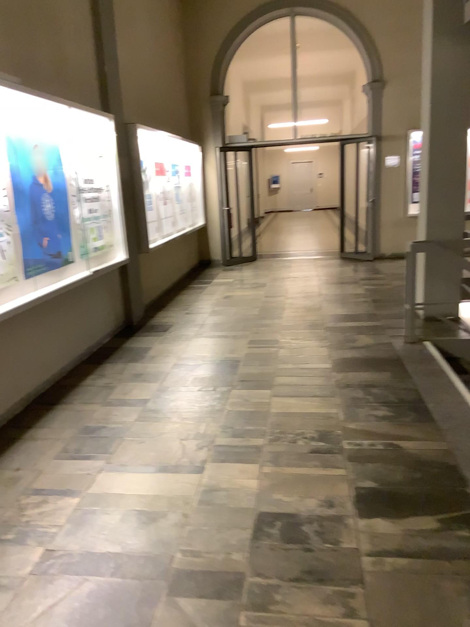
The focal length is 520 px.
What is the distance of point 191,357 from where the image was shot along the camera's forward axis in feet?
15.1

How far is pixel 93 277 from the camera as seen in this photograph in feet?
16.1

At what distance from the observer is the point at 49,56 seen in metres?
4.31

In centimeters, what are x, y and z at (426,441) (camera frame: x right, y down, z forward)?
(110, 77, 299)

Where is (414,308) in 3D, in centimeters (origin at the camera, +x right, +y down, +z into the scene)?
(171, 2, 495)

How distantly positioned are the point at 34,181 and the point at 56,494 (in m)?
2.38

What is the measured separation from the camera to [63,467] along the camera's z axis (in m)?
2.88

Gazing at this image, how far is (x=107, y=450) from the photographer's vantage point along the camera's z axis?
120 inches

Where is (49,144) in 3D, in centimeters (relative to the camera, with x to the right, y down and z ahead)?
(-147, -129, 414)

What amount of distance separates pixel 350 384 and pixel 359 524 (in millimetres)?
1626

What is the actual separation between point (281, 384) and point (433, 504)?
5.39 ft

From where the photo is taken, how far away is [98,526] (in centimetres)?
236

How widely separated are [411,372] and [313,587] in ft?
7.86

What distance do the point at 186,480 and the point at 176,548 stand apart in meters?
0.53

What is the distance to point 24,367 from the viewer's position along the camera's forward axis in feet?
12.5

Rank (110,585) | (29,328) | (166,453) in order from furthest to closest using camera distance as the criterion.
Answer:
1. (29,328)
2. (166,453)
3. (110,585)

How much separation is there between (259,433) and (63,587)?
145cm

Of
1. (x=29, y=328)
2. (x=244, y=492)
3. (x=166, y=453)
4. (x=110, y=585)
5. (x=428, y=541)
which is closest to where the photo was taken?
(x=110, y=585)

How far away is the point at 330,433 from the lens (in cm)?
312

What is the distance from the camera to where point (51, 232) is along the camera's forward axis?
13.8ft

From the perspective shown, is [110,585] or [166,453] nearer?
[110,585]

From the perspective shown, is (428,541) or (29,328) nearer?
(428,541)
